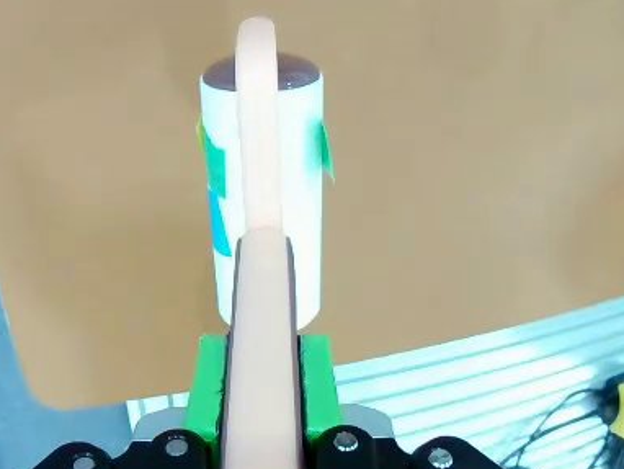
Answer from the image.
Measured from the camera, is the spot at column 608, row 294 farther than the spot at column 64, row 211?

Yes

Estimate how far from the lens the spot at column 423, row 327 is.

Roughly 504mm

I wonder if the spot at column 273, row 443 is further away from the camera than the spot at column 154, row 262.

No

The spot at column 526, row 358 vs the spot at column 422, row 51: is the first one farther from the camera?

Yes

I'm wondering how far the spot at column 154, row 262 is from the spot at column 422, row 51.

Roughly 257mm

